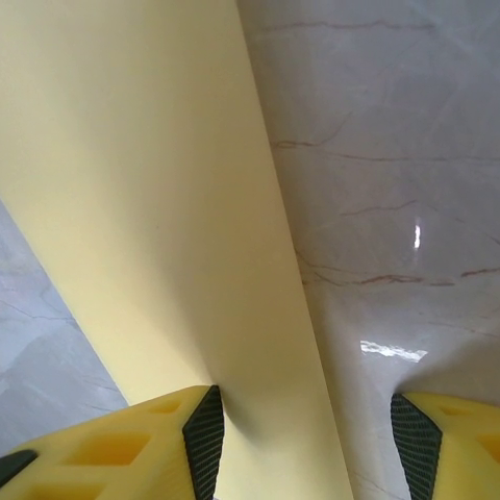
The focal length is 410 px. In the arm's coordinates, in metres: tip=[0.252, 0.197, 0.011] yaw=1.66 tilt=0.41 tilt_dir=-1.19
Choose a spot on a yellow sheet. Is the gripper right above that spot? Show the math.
Yellow sheet: pixel (124, 153)
Going straight down, the gripper lands at: (317, 394)
Error right in the image ≈ -0.040 m
Error up in the image ≈ 0.053 m
Image right, in the arm's axes = (cos(yaw), sin(yaw)) = (cos(1.66), sin(1.66)) = (-0.089, 0.996)
Image up, in the arm's axes = (-sin(yaw), cos(yaw)) = (-0.996, -0.089)
Move = error right × image right + error up × image up = -0.040 × (-0.089, 0.996) + 0.053 × (-0.996, -0.089) = (-0.049, -0.045) m
New position = tip + move = (0.252, 0.197) + (-0.049, -0.045) = (0.203, 0.152) m
Length of the move = √((-0.049)² + (-0.045)²) = 0.067 m
Lined up (within 0.02 m)? 0.067 ≥ 0.02, so no
